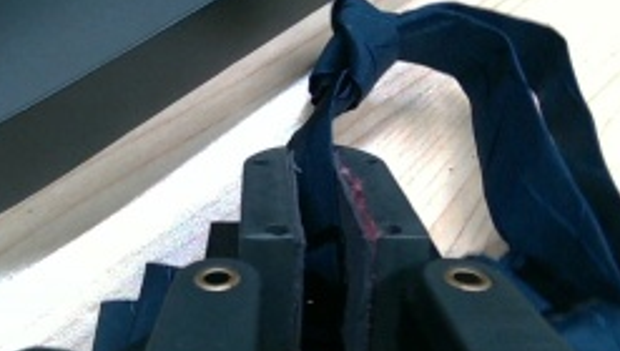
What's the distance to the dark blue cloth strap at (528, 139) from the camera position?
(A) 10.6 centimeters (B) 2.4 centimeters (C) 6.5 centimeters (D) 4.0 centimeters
A
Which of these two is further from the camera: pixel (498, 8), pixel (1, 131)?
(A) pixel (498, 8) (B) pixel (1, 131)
A
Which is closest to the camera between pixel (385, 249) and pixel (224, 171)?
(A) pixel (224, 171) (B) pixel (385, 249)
B
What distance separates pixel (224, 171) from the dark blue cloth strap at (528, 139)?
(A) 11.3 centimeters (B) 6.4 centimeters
B
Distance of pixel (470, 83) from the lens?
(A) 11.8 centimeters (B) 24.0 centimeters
A
